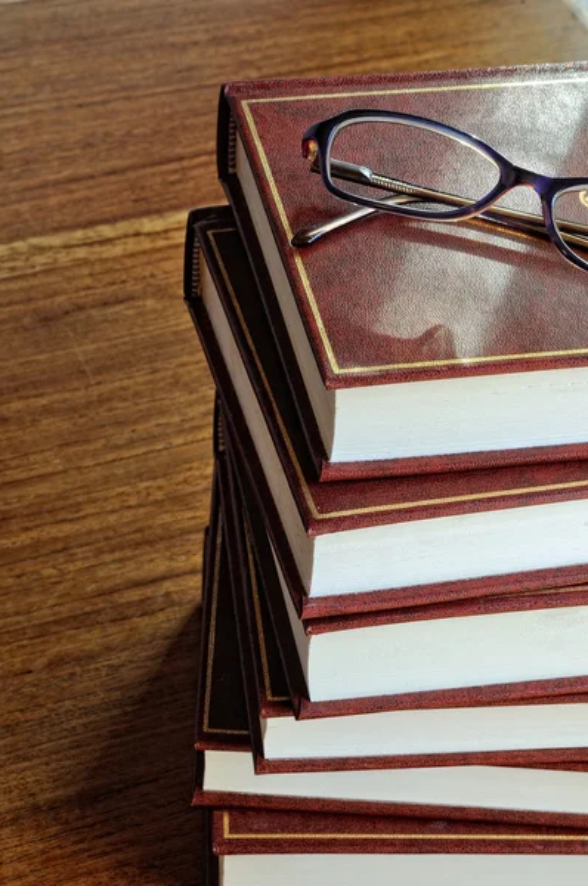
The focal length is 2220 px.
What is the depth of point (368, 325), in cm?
61.1
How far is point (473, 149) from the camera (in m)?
0.664
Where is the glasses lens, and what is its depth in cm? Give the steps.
Pixel: (409, 167)
Edge pixels: (331, 152), (497, 182)
Apparent size = sqrt((497 - 331)^2 + (182 - 152)^2) = 169 px
True size: about 5.0 cm
Distance = focal length * true size / apparent size = 2220 * 5.0 / 169 = 65.7 cm
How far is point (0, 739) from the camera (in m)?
0.761
